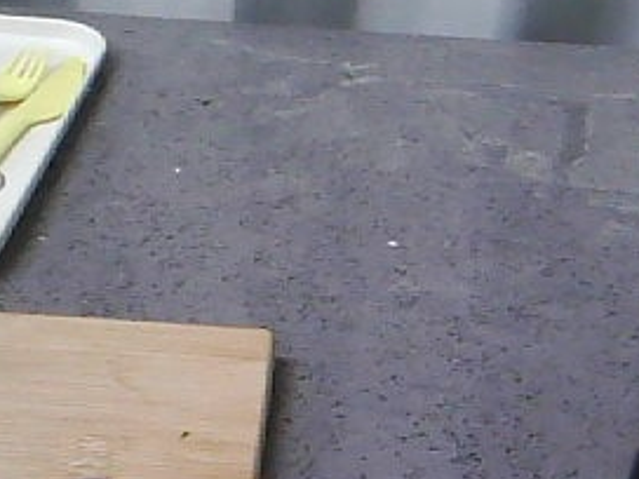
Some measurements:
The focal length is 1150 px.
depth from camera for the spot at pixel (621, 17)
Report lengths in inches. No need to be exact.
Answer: around 29 in
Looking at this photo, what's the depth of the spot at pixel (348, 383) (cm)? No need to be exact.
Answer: around 43 cm
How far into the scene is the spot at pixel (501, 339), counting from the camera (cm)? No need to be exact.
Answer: around 46 cm
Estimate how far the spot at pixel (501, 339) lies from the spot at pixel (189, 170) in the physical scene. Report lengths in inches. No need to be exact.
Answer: around 7 in
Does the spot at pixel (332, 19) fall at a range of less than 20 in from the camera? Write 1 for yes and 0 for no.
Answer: 0
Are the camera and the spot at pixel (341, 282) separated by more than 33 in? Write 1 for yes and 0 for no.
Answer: 0
